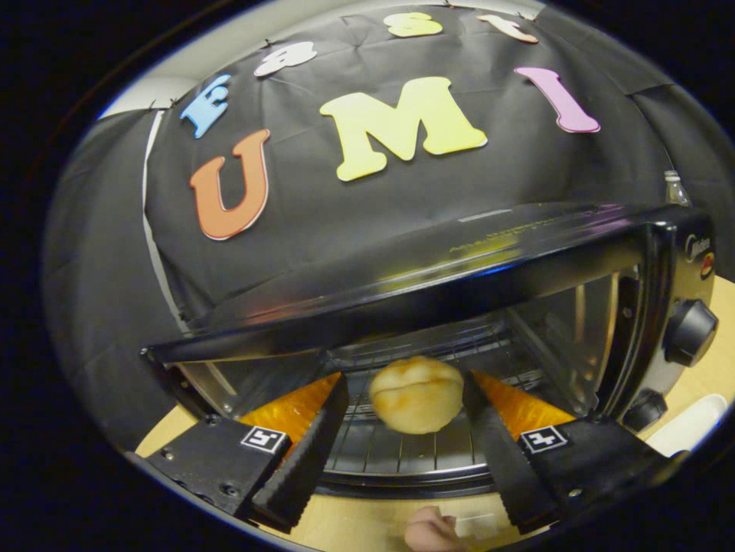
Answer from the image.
Question: In the actual world, the surface at x=284, y=124 is how far from the surface at x=226, y=427? No need to be exact. Tell me briefly.
Answer: Somewhere around 71 centimetres.

Question: More than 22 centimetres between the camera and the surface at x=511, y=123? (yes/no)
Answer: yes

Question: I'm trying to tell which is farther from the camera, the surface at x=198, y=213 or the surface at x=596, y=173. Answer in a sentence.
Answer: I think the surface at x=198, y=213.

Question: I'd like the distance from the camera to the surface at x=279, y=168. No need to be exact. Answer in a sentence.
Answer: I'd estimate 54 centimetres.

